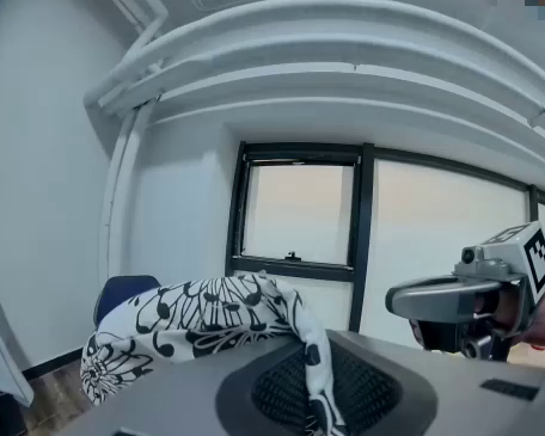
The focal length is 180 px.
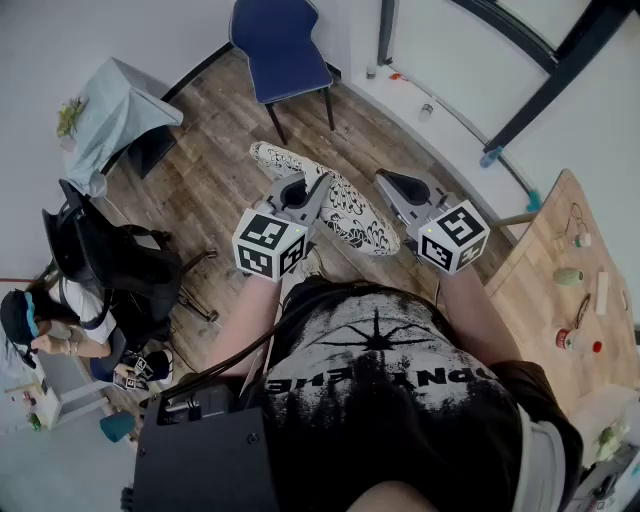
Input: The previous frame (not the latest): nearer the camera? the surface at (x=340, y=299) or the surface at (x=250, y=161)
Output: The surface at (x=340, y=299).
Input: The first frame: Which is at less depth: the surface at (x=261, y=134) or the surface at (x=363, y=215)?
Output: The surface at (x=363, y=215).
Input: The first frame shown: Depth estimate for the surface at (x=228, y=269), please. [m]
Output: 1.261 meters.
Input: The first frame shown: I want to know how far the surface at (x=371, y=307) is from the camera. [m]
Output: 0.959 meters.
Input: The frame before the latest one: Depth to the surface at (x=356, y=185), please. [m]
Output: 1.097 meters.
